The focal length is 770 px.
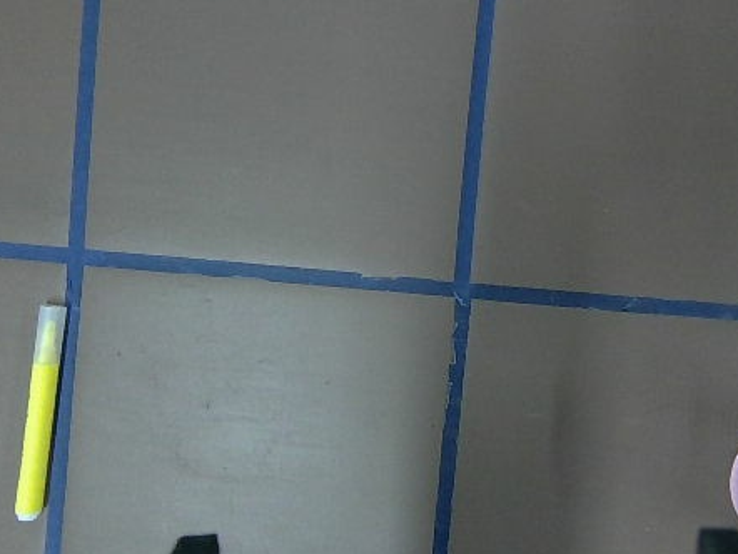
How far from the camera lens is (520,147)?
1.543ft

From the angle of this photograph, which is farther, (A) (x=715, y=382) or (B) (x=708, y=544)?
(A) (x=715, y=382)

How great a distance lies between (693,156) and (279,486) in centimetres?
32.8

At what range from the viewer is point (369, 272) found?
47.7 centimetres

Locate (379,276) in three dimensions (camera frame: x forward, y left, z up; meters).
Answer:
(0.477, -0.007, 0.001)

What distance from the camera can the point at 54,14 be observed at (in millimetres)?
475

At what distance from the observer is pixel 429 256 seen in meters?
0.475

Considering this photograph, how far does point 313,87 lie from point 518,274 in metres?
0.171

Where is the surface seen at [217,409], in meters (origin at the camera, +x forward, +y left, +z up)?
(0.484, 0.093, -0.082)

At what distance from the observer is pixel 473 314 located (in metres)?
0.476

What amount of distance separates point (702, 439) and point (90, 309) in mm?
388

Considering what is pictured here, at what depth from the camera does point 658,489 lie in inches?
18.82

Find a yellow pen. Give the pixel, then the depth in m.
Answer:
[37, 414], 0.479 m

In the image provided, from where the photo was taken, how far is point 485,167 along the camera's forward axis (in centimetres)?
47.1

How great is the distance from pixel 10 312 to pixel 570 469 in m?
0.360

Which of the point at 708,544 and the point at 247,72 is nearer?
the point at 708,544

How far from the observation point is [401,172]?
0.473m
